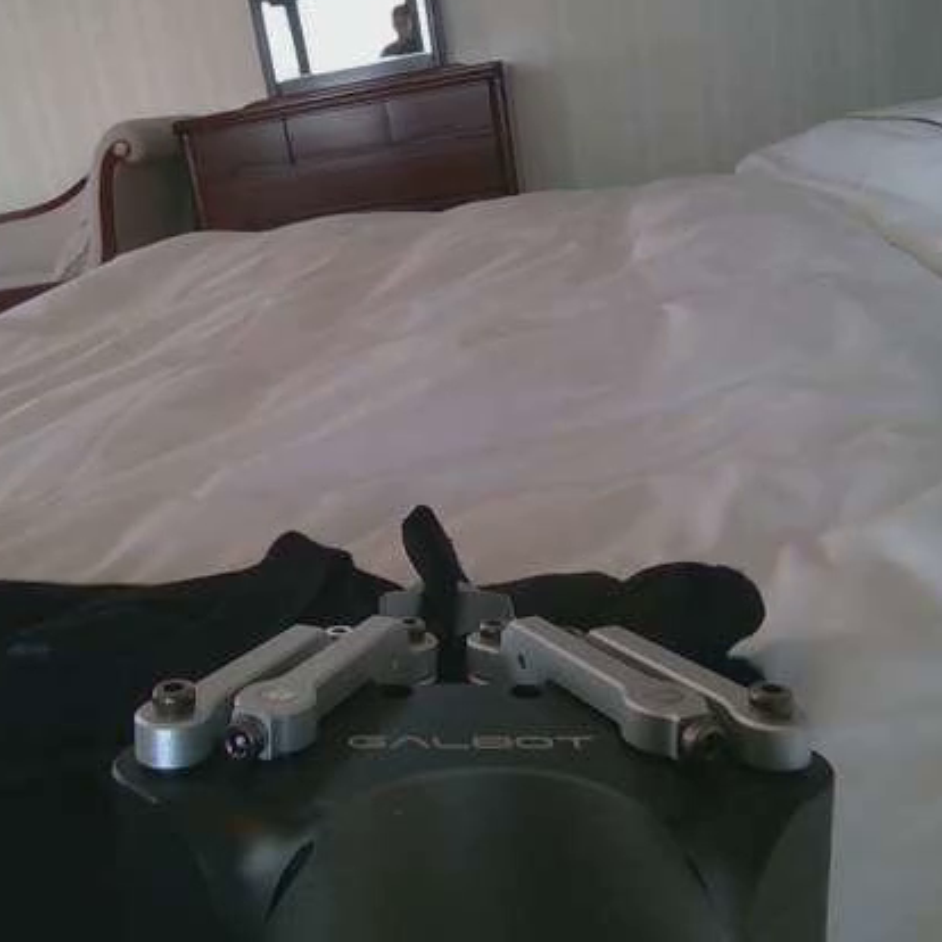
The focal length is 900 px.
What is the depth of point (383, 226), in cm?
140.4
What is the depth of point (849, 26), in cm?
309.4
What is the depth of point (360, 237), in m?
1.30
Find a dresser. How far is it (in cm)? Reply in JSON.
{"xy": [419, 139], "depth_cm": 299.3}
